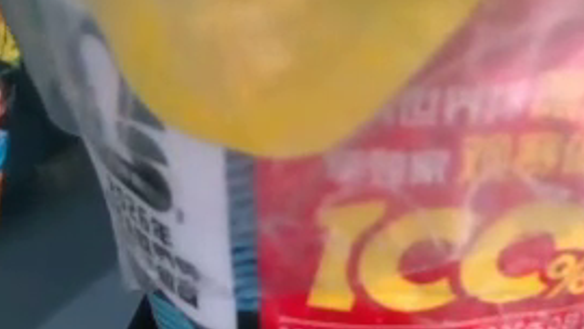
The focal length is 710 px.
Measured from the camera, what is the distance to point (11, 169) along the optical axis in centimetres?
45.2

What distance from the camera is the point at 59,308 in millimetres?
383

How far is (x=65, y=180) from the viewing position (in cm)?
46.8

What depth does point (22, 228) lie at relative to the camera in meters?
0.420

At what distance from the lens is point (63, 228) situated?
1.420ft

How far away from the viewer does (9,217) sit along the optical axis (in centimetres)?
42.3

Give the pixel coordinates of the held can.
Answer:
[440,195]
